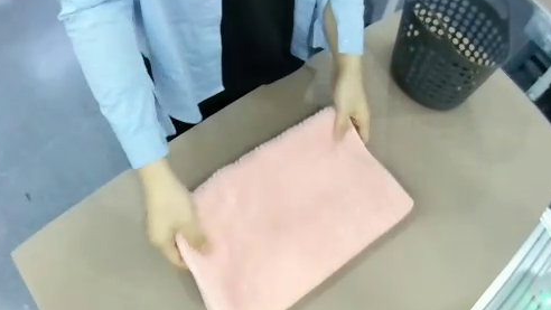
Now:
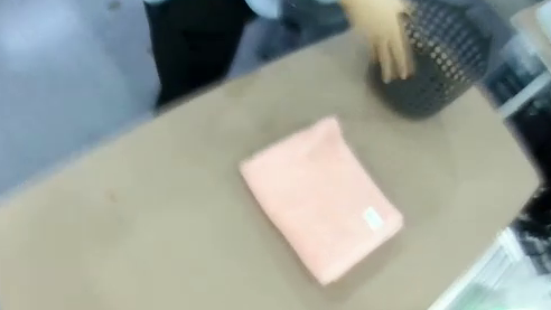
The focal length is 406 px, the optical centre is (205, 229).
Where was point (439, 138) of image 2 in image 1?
[471, 125]
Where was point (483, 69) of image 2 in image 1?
[505, 51]
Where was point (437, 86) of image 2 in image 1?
[462, 72]
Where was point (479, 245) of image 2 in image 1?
[522, 230]
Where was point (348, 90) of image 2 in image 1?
[375, 86]
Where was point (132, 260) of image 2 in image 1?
[177, 275]
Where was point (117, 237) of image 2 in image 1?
[160, 254]
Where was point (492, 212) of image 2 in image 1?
[531, 194]
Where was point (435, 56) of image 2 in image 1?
[457, 42]
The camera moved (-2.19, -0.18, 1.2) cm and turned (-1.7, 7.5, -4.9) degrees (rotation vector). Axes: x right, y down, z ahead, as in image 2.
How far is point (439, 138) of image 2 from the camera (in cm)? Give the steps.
Match in image 1: (471, 125)
Lens distortion: too large to triangulate
Estimated depth: about 79.8 cm
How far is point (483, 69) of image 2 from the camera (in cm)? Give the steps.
Match in image 1: (505, 51)
Lens distortion: too large to triangulate
Estimated depth: about 65.2 cm
